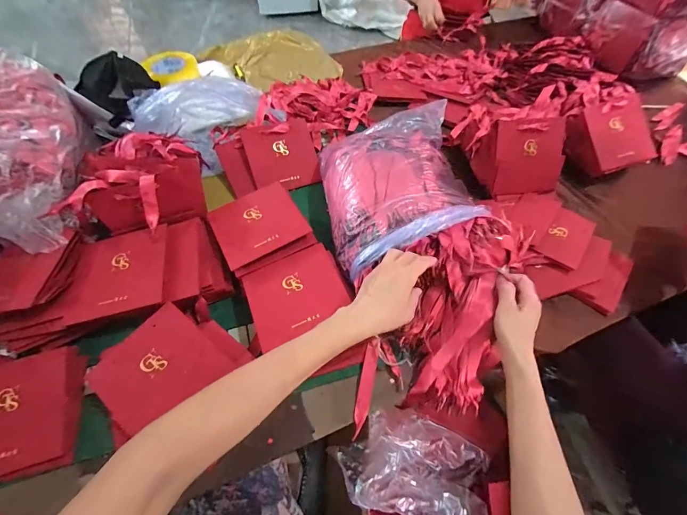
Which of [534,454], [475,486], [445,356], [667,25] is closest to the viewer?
[534,454]

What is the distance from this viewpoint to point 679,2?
0.77 metres

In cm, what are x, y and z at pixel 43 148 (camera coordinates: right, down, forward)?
(-43.4, -15.8, 46.1)

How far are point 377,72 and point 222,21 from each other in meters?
1.42

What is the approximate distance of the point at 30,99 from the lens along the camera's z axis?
49.4 cm

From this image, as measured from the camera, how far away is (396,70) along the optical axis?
852 mm

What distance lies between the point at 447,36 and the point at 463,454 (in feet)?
3.89

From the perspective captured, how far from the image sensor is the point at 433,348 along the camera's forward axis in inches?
18.35

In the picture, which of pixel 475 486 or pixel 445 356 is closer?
pixel 445 356

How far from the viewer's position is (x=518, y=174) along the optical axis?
64.1 centimetres

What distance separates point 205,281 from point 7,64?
475 mm

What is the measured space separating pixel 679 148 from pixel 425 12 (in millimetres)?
772

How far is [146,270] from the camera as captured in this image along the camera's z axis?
480 millimetres

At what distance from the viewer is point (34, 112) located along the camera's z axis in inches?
18.95

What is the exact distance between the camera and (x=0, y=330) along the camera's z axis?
1.503ft

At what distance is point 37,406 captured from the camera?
429 millimetres

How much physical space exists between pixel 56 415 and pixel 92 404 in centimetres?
4.7

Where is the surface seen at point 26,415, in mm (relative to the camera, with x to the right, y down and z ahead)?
(-421, 210, 422)

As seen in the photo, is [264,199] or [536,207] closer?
[264,199]

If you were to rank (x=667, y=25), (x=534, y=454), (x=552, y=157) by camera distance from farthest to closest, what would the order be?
(x=667, y=25) > (x=552, y=157) > (x=534, y=454)

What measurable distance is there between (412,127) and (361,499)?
0.68 meters

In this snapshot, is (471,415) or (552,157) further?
(471,415)

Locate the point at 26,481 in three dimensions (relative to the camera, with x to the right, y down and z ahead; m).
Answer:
(-0.403, 0.286, 0.405)
